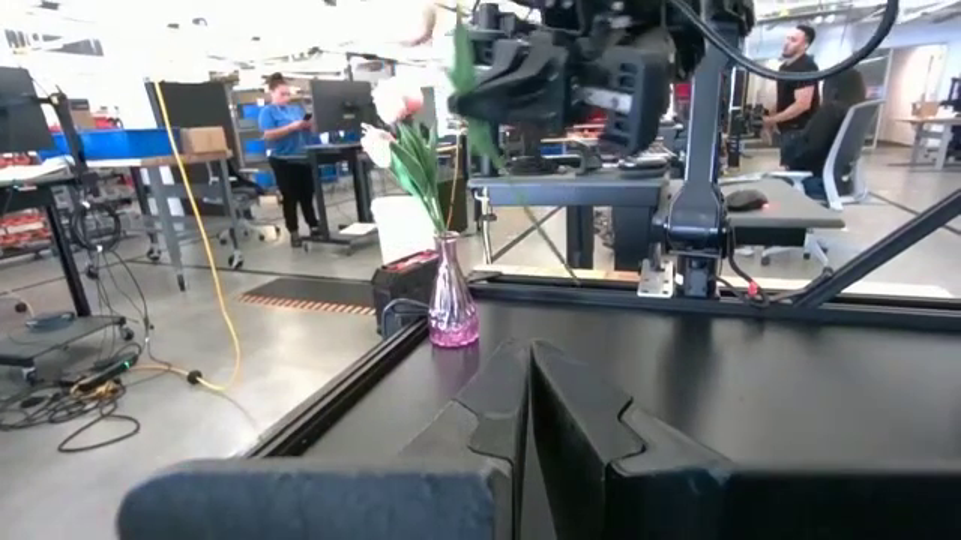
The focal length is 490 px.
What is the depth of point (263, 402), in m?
2.11
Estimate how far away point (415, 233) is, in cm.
326.4
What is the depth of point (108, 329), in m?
2.92
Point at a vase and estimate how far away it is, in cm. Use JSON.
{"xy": [452, 317], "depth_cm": 63.0}
